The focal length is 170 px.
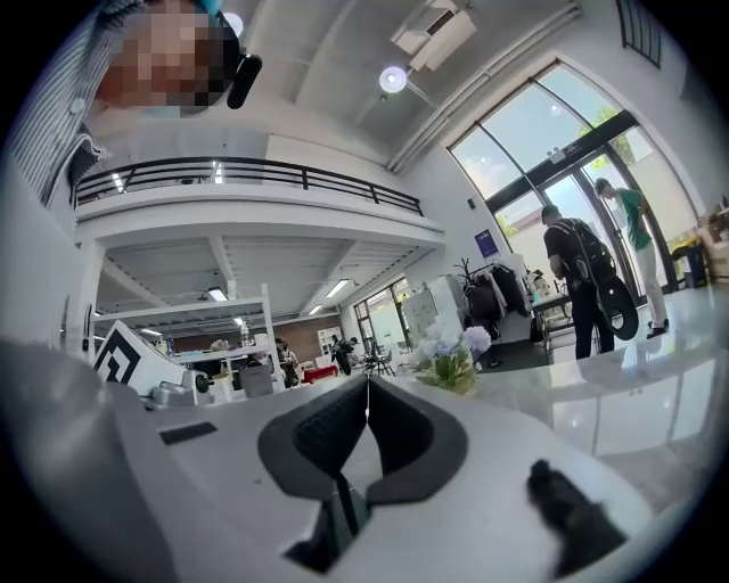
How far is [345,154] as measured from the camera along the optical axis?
3423 millimetres

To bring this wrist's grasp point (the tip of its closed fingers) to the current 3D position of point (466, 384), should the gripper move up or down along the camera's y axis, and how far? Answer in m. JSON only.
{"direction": "down", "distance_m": 0.154}

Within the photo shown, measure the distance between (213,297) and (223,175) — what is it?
206.6 cm

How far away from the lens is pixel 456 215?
10.383 ft

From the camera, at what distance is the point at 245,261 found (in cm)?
259.1

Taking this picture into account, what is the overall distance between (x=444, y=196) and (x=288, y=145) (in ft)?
11.327

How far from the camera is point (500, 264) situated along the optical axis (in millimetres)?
2427

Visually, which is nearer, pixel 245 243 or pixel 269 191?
pixel 269 191

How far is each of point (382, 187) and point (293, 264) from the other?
94.66 inches

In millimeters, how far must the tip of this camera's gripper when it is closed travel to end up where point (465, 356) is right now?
353

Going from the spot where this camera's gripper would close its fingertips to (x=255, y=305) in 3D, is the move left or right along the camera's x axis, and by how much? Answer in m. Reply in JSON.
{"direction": "left", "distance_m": 1.111}

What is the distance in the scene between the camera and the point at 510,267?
229.1 centimetres

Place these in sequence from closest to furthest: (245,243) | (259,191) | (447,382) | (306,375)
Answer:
(447,382) → (259,191) → (245,243) → (306,375)

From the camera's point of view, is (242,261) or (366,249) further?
(366,249)

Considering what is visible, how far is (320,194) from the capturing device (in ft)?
6.539

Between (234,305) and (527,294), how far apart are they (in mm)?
3738

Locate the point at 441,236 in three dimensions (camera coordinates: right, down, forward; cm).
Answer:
(157.7, -116.9, 341.6)

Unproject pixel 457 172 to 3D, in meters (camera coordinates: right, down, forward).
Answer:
(1.905, -2.517, 2.980)

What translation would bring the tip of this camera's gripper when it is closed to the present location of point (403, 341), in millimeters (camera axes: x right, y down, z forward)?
(1047, 1390, 4661)

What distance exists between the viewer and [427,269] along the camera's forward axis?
3913 mm

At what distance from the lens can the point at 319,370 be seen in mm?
3579

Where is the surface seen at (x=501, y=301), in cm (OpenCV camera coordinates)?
(207.8, 16.0, 226.6)

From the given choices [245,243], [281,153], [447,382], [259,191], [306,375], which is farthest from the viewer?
[306,375]

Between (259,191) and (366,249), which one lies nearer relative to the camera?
(259,191)

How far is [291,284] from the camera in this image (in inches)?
158.77

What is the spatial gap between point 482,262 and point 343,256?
2.568 metres

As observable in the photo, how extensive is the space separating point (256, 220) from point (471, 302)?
3.041 metres
